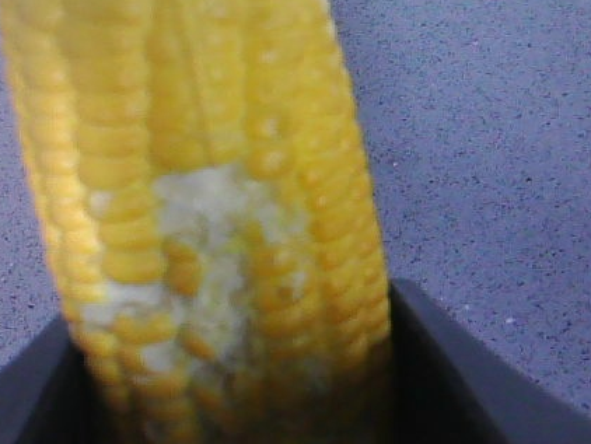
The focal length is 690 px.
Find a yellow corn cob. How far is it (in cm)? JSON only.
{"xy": [188, 144], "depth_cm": 8.7}
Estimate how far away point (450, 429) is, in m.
0.085
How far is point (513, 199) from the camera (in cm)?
42.6
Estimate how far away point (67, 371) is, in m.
0.091
